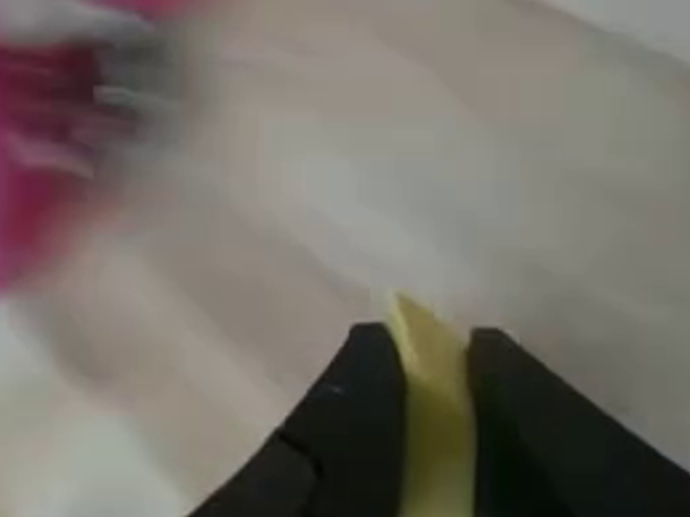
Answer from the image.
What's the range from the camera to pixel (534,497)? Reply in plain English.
Maybe 0.071 meters.
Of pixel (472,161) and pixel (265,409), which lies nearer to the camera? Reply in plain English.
That would be pixel (472,161).
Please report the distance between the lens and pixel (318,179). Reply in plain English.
Around 0.144 meters.
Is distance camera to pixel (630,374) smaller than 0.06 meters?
no
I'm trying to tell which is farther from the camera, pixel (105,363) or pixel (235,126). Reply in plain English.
It would be pixel (105,363).
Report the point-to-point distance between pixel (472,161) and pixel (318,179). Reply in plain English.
About 0.033 meters.
